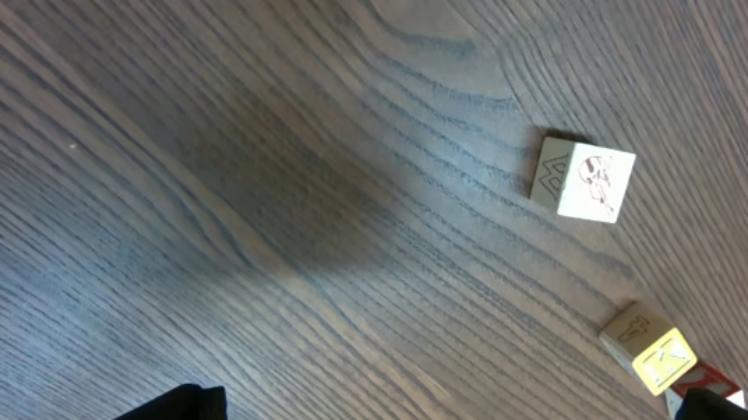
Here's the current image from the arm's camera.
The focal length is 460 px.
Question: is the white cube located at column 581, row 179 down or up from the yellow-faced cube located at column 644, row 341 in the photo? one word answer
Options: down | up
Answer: up

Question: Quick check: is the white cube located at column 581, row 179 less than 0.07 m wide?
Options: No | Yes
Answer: Yes

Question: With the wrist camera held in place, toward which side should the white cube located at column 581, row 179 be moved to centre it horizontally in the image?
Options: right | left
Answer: left

